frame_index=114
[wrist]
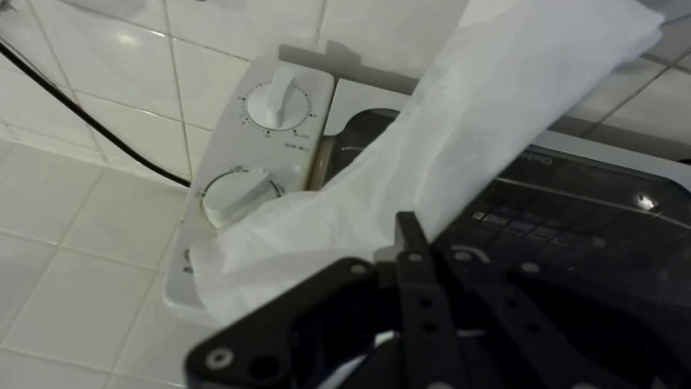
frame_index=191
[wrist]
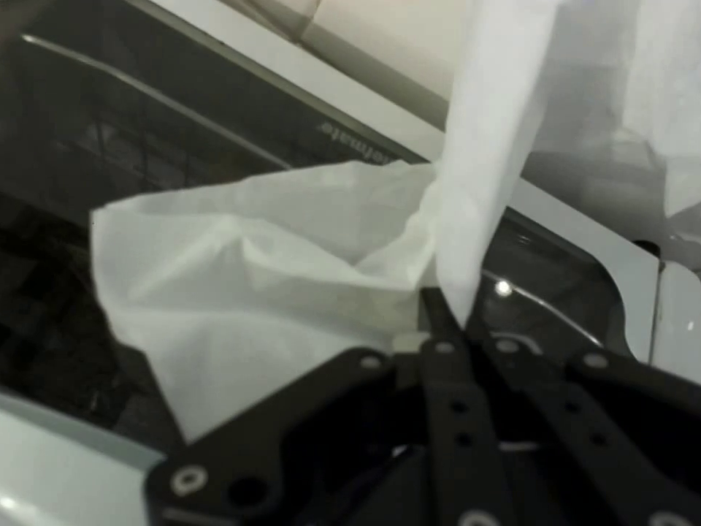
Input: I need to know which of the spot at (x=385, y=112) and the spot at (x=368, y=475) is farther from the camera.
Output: spot at (x=385, y=112)
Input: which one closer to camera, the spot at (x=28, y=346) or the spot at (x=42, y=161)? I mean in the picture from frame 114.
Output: spot at (x=28, y=346)
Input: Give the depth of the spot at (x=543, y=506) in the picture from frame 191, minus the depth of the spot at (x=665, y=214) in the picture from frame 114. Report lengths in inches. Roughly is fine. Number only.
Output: -8
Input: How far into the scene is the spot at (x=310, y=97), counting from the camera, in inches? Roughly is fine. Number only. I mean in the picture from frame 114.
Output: 11
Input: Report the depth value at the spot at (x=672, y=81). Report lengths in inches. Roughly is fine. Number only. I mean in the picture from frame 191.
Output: 7
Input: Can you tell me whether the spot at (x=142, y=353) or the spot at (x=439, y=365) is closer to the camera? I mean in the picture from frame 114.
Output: spot at (x=439, y=365)
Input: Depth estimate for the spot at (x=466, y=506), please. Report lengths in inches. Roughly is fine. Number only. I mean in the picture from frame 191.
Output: 3
